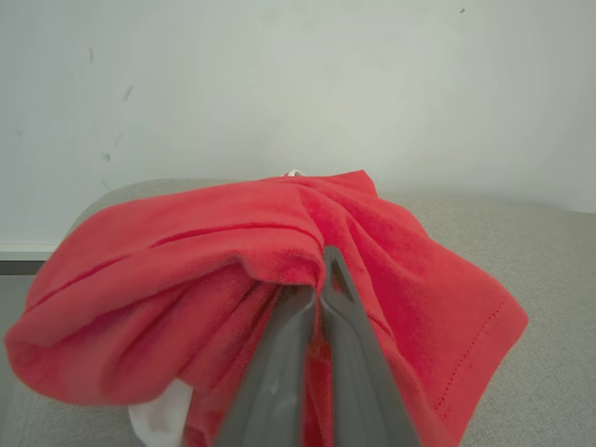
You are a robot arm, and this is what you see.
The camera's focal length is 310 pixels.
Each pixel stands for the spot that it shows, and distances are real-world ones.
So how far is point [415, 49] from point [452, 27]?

Approximately 0.048m.

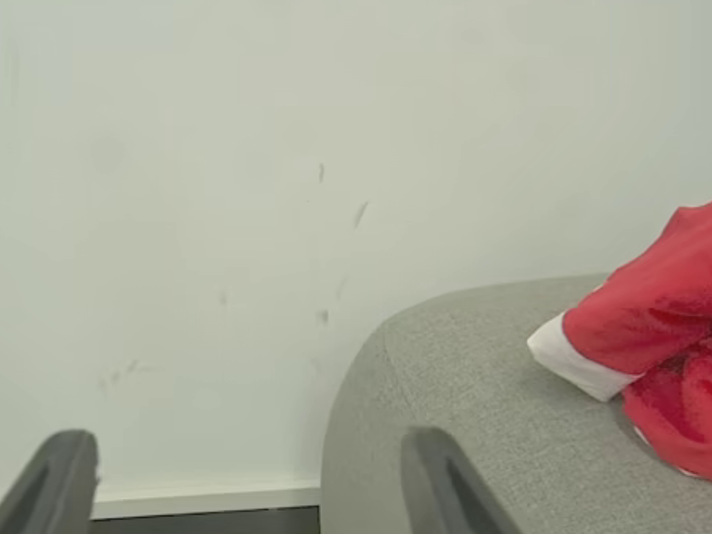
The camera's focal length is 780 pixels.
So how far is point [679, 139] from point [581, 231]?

Approximately 0.102m.

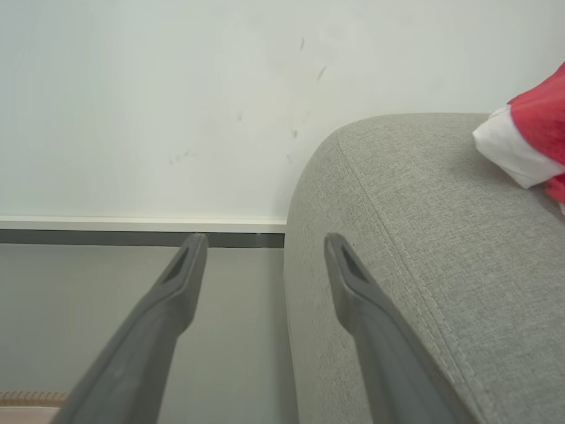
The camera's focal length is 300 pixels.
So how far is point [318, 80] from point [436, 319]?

Approximately 0.389m.

